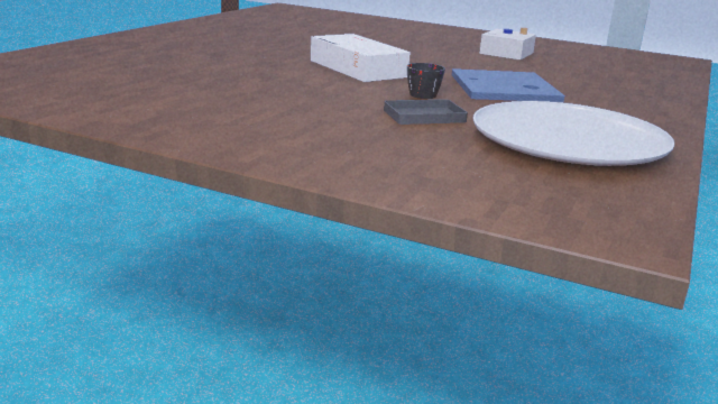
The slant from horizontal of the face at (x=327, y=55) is 90 deg.
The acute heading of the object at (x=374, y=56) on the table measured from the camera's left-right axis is 56 deg.
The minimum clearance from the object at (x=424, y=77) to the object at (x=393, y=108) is 4.9 cm.
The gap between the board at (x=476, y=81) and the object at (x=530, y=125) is 7.9 cm.
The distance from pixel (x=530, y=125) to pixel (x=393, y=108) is 19.5 cm.
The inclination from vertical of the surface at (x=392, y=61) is 0 deg.
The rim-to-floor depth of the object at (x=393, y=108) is 1.2 cm.
